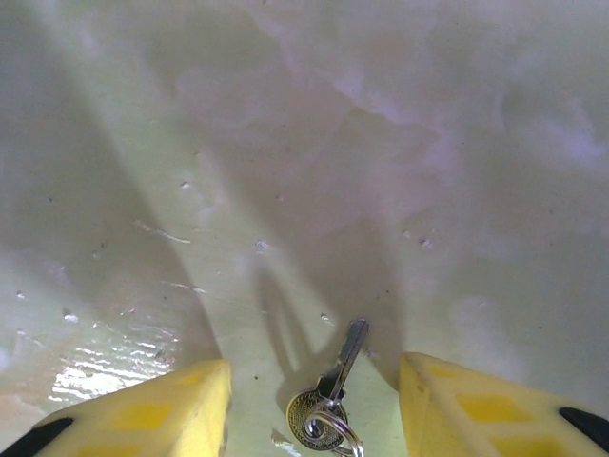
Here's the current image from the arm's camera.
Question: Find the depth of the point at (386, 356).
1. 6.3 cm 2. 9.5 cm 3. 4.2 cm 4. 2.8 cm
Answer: 2

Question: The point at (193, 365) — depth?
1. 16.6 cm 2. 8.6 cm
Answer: 2

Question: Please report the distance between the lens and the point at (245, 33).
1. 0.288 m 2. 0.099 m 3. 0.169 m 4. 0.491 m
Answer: 2

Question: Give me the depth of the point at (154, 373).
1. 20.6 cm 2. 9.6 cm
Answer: 2

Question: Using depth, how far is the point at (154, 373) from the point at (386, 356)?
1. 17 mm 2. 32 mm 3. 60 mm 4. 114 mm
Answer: 3

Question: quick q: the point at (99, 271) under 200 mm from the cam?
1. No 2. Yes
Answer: 2

